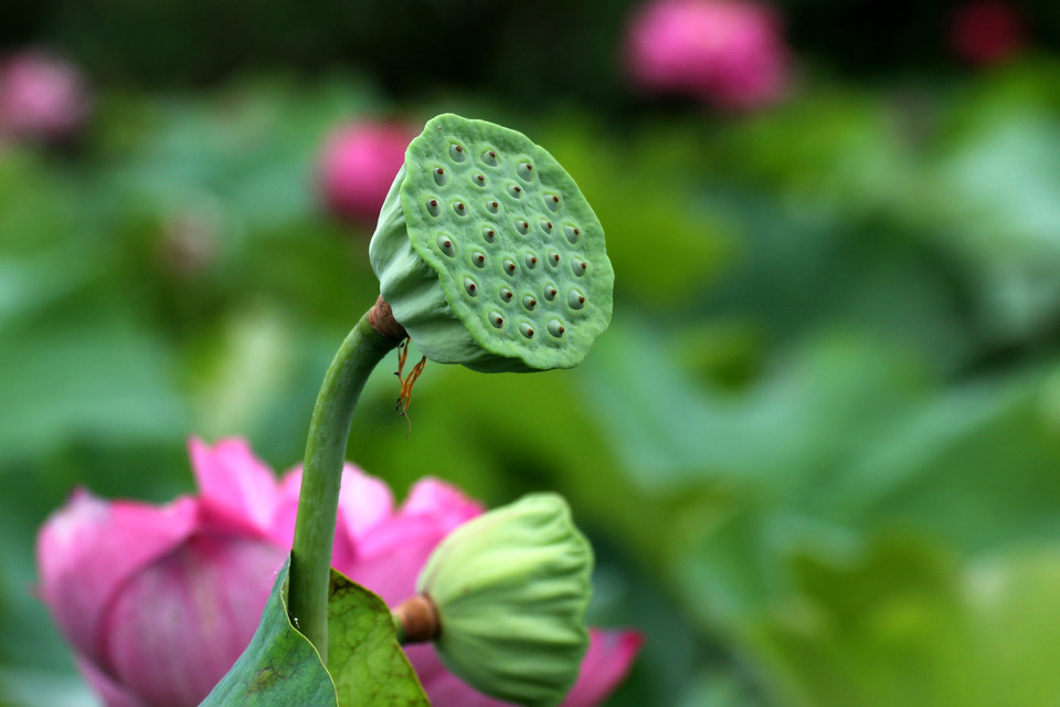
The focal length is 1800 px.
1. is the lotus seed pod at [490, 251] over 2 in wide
Yes.
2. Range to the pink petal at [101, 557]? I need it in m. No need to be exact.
Around 0.80 m.
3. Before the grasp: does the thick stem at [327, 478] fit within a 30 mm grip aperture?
Yes.
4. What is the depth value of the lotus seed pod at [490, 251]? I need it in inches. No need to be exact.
Close to 25 in.
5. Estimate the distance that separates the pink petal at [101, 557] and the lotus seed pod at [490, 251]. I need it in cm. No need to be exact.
Straight line: 28 cm.
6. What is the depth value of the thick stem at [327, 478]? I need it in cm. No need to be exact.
63 cm.
